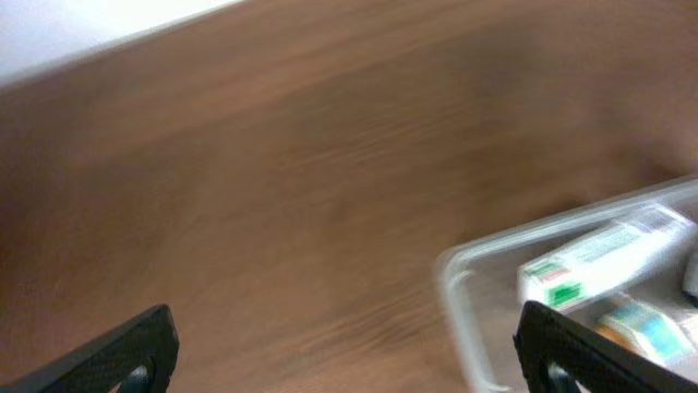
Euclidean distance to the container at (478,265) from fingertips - 25.7 cm.
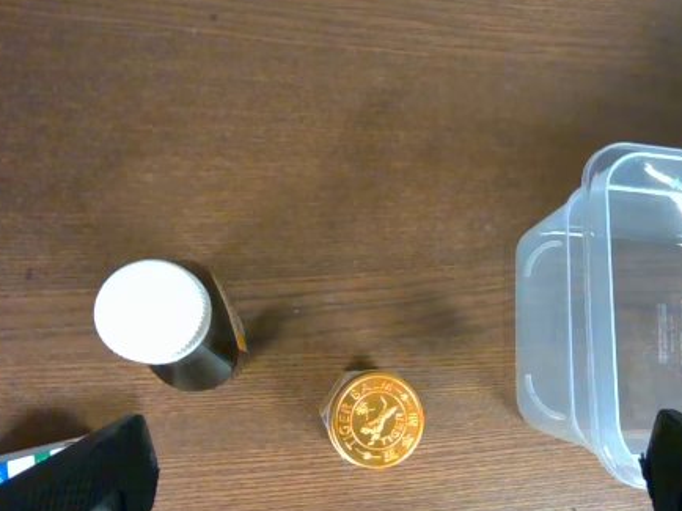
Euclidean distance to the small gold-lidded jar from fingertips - 11.9 cm.
